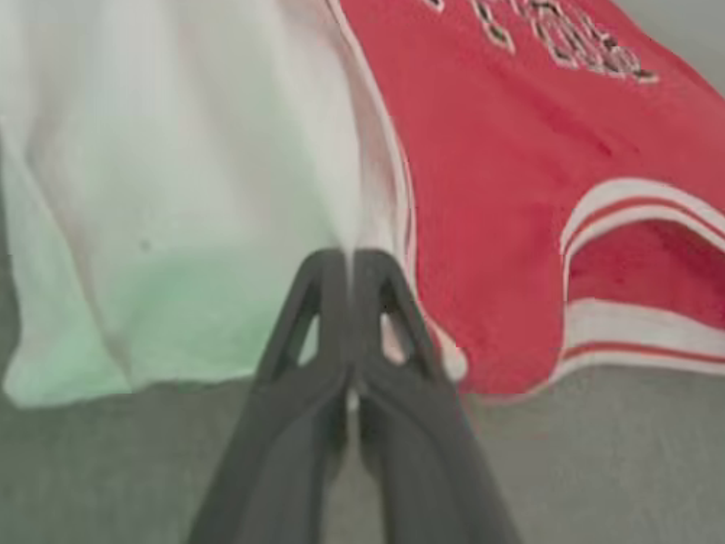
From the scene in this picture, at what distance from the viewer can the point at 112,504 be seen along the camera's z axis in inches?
5.82

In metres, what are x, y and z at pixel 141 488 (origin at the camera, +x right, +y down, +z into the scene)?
(-0.045, 0.043, 0.152)

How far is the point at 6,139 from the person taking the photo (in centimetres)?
14.8

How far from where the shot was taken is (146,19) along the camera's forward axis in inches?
6.20

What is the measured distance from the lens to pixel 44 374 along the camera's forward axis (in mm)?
143

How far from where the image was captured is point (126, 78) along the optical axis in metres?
0.152

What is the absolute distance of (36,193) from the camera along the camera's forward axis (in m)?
0.146

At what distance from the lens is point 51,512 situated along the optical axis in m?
0.141

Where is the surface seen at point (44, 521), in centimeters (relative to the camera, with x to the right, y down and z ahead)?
(-5.9, 4.6, 13.9)

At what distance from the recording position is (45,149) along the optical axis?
147 millimetres

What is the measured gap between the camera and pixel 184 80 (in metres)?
0.155
